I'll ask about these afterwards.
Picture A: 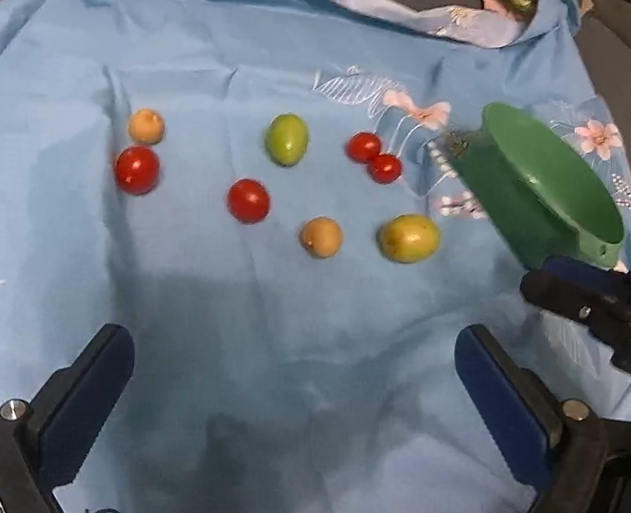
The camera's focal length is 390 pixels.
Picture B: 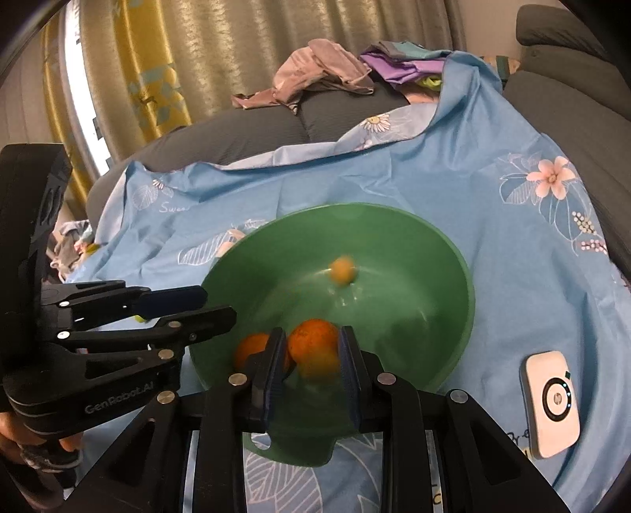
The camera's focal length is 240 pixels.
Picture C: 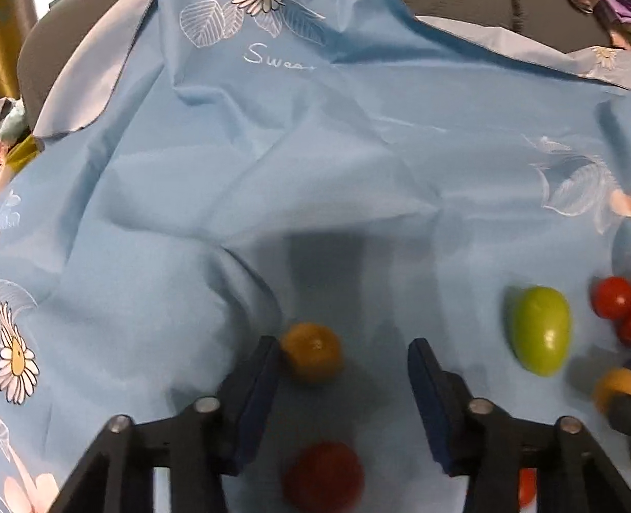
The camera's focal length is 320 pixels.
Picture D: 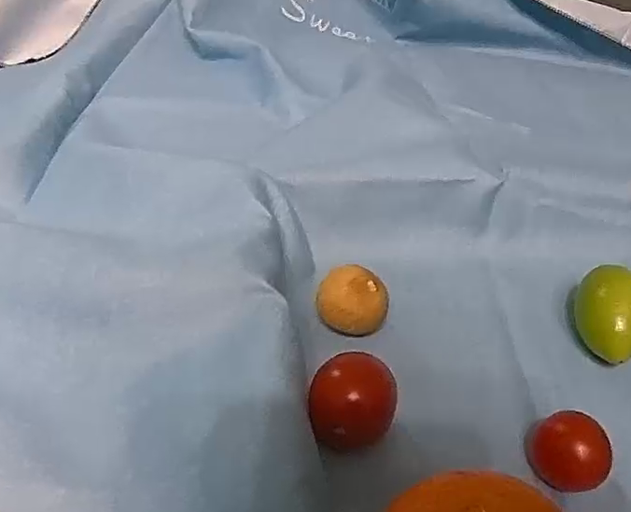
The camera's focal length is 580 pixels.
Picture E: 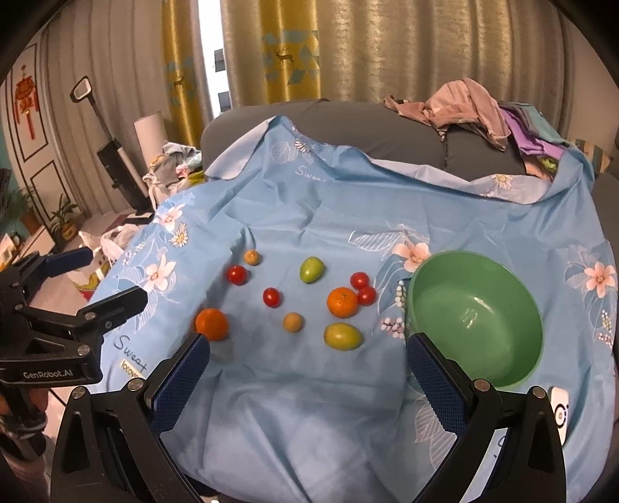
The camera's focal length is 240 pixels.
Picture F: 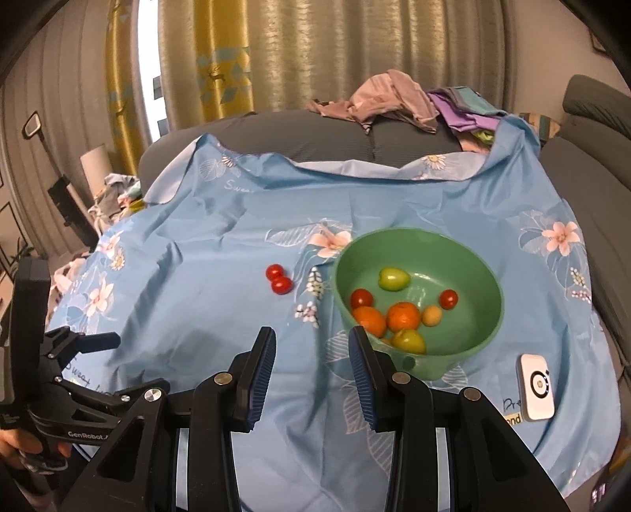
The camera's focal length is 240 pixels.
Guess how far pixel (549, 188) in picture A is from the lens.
~16.6 inches
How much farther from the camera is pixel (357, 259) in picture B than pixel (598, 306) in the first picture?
4.3 inches
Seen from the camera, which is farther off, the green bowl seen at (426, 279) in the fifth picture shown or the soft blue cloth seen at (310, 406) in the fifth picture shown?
The green bowl
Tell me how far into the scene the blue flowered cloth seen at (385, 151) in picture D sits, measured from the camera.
~10.8 inches
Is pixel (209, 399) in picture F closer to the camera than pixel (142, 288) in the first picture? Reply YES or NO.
YES
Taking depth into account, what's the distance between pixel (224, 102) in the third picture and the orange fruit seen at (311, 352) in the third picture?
~8.5 inches
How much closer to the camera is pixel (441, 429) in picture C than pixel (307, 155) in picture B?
17.1 inches
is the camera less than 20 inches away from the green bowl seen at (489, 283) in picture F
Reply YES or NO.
YES
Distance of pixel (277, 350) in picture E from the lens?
~11.6 inches
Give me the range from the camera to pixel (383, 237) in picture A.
~10.6 inches
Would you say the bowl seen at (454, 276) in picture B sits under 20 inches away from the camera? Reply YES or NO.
YES
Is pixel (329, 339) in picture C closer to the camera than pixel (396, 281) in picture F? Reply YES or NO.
YES
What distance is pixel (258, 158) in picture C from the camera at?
~7.9 inches
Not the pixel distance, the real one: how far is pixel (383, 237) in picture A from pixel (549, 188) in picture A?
~11.9 inches
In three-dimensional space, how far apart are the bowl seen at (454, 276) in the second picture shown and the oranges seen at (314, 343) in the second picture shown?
~4.6 inches
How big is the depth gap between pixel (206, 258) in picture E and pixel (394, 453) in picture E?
~9.1 inches
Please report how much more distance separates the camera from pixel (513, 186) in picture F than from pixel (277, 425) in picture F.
~10.7 inches
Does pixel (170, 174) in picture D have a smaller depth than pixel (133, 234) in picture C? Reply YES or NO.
NO
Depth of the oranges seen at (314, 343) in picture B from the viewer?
~6.9 inches
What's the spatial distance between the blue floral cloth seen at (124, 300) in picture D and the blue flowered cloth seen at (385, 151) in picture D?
~5.5 inches
